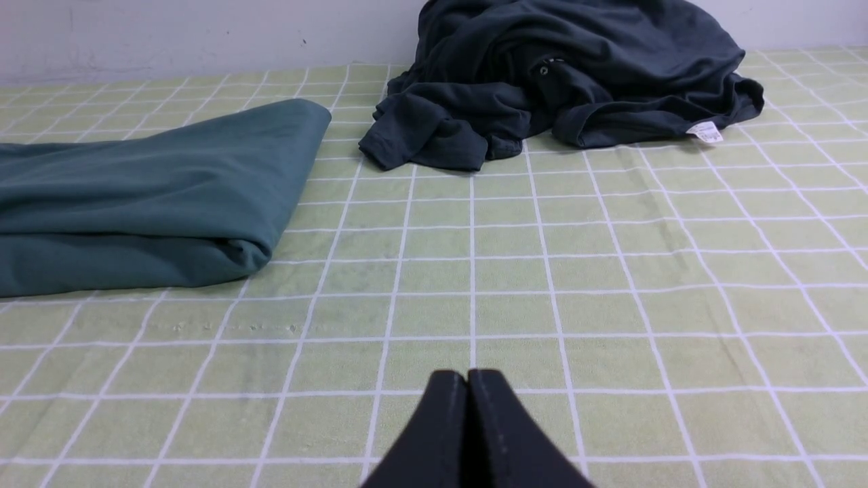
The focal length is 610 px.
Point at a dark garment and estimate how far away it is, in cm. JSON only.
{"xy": [601, 70], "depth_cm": 53.4}
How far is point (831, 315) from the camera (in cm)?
35.4
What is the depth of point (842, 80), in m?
0.631
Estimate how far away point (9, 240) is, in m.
0.405
